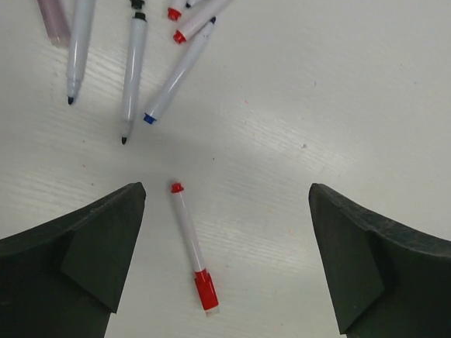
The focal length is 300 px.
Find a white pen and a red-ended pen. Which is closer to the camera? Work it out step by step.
White pen: at (159, 103), depth ≈ 20.9 cm
Red-ended pen: at (203, 283), depth ≈ 23.6 cm
Comparison: 20.9 < 23.6
Answer: white pen
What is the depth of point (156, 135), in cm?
21.7
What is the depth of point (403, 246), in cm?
7.1
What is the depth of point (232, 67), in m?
0.224
